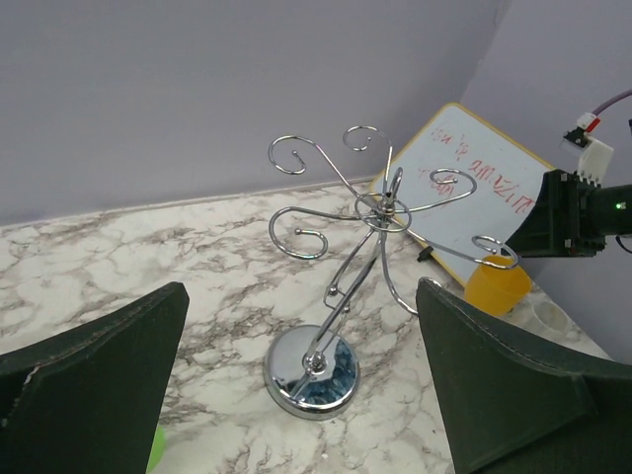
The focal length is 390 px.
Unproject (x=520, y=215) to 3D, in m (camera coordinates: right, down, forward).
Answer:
(0.389, -0.050, 0.741)

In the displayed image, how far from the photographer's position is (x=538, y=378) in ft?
0.224

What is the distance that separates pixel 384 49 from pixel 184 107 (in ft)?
1.339

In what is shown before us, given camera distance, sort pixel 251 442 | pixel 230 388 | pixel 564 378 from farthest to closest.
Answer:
pixel 230 388, pixel 251 442, pixel 564 378

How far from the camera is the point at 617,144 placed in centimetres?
73.0

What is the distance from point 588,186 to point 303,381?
0.445 m

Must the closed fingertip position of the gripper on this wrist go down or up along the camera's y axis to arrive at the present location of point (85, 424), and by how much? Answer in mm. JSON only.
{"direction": "down", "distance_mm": 22}

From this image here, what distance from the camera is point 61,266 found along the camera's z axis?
61.4 centimetres

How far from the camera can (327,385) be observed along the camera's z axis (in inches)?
21.77

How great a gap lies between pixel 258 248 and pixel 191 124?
10.00 inches

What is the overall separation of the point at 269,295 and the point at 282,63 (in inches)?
16.18

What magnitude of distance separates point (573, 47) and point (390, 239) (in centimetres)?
51.9

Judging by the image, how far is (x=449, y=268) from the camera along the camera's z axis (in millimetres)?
788

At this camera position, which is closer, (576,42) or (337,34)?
(337,34)

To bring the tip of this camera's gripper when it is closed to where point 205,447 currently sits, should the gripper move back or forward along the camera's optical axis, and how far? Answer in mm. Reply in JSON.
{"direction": "forward", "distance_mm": 331}

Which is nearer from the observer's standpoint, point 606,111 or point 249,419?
point 249,419

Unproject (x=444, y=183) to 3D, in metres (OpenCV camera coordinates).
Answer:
(0.268, -0.125, 0.825)

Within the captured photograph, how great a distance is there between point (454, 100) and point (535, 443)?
1.041 meters

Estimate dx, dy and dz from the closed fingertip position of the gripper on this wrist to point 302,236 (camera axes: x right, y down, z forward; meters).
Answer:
(-0.027, -0.030, 0.647)

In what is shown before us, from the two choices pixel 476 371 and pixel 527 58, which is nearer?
pixel 476 371

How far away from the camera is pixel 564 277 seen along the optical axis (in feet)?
2.789

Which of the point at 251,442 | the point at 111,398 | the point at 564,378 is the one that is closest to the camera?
the point at 564,378

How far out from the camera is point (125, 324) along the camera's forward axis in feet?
0.336

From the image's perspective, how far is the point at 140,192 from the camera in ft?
2.415

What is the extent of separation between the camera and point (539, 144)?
85.2 cm

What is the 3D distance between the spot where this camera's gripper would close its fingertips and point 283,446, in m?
0.434

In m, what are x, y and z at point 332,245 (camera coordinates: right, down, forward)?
(0.027, 0.007, 0.797)
